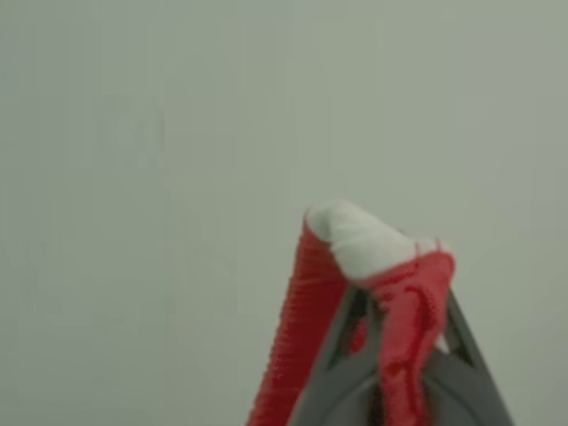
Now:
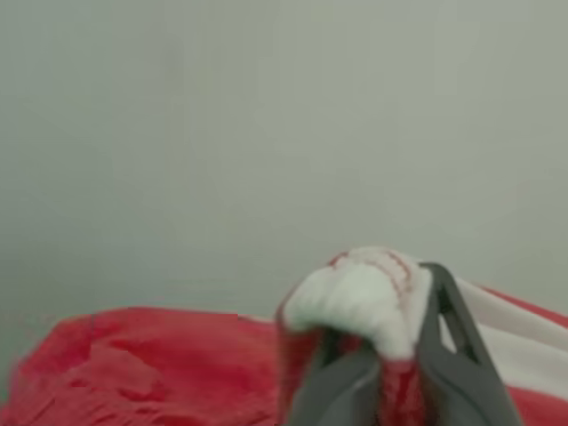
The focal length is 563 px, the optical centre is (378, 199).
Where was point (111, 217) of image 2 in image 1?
[142, 419]
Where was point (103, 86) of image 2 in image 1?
[99, 314]
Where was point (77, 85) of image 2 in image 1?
[77, 321]
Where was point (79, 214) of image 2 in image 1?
[114, 424]
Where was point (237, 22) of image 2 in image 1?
[193, 224]
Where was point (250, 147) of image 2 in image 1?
[243, 321]
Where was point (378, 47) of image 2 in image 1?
[326, 198]
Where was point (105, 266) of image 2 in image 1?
out of view
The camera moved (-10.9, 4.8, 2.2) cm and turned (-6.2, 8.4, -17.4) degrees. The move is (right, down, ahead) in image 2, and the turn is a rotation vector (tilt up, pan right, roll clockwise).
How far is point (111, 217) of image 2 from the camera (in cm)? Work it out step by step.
Same point in image 1: (142, 419)
Lens distortion: small
Without the rotation = (142, 419) rotated by (6.2, -8.4, 17.4) degrees = (-3, 271)
Shift in x = -3 − 111 = -114 px
Pixels from centre = -3 − 378 = -381 px
Depth = (focal length × move right − pixels from centre × move ahead) / shift = (563 × (-10.9) − (-381) × 2.2) / (-114) = (-6136.7 − (-838.2)) / (-114) = -5298.5 / (-114) = 46.5 cm
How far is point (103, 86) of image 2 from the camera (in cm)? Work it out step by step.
Same point in image 1: (99, 314)
Lens distortion: small
Without the rotation = (99, 314) rotated by (6.2, -8.4, 17.4) degrees = (-24, 152)
Shift in x = -24 − 103 = -127 px
Pixels from centre = -24 − 378 = -402 px
Depth = (focal length × move right − pixels from centre × move ahead) / shift = (563 × (-10.9) − (-402) × 2.2) / (-127) = (-6136.7 − (-884.4)) / (-127) = -5252.3 / (-127) = 41.4 cm
